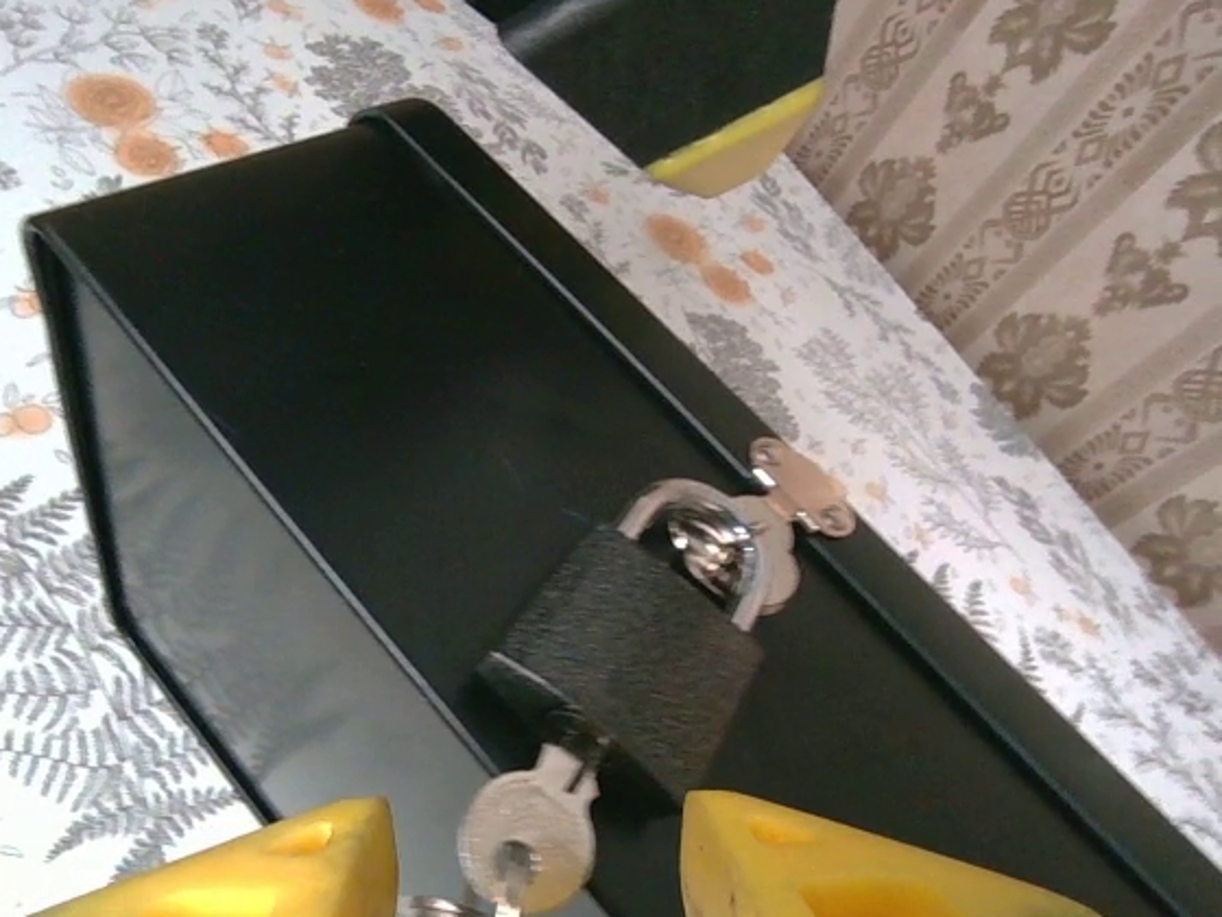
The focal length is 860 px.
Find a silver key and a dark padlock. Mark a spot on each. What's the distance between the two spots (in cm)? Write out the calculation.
Silver key: pixel (535, 811), depth ≈ 10.7 cm
Dark padlock: pixel (623, 647), depth ≈ 11.9 cm
Offset across the image ≈ 2.2 cm
Depth offset = 11.9 − 10.7 = 1.2 cm
Distance = √(offset across the image² + depth offset²) = √(2.2² + 1.2²) = 2.5 cm
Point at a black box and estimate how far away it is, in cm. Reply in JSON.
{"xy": [361, 391], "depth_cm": 14.0}
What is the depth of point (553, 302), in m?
0.16
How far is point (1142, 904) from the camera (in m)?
0.14
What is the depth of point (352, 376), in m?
0.14
